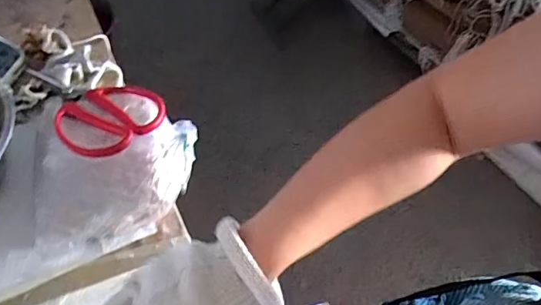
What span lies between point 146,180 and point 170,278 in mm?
117

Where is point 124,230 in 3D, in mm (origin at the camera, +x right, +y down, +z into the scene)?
(-136, 73, 398)

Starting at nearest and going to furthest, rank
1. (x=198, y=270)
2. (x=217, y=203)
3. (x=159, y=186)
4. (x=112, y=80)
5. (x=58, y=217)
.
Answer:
(x=198, y=270)
(x=58, y=217)
(x=159, y=186)
(x=112, y=80)
(x=217, y=203)

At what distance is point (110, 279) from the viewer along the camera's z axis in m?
0.38

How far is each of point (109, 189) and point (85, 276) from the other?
80 mm

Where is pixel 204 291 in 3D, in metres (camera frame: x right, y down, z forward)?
(-0.045, 0.095, 0.290)

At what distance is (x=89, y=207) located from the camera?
0.36 meters

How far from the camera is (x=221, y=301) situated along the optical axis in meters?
0.29

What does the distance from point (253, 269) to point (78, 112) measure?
24.4 cm

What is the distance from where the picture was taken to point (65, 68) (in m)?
0.46

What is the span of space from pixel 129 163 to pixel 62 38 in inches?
8.86

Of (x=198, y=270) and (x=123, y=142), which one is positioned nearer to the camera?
(x=198, y=270)

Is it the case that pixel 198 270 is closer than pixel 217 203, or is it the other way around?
pixel 198 270

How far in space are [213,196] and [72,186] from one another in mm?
275

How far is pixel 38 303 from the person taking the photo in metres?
0.36

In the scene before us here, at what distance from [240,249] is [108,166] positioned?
164mm

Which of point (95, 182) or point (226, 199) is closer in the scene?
point (95, 182)

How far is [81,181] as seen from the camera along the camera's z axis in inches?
14.61

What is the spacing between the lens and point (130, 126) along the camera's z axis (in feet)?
1.30

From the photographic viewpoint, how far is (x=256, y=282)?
0.29 m

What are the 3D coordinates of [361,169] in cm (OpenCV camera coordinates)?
(6.9, 1.3, 32.5)

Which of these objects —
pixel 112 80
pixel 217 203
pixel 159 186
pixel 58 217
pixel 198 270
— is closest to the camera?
pixel 198 270

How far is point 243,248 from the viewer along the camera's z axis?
29.2 centimetres
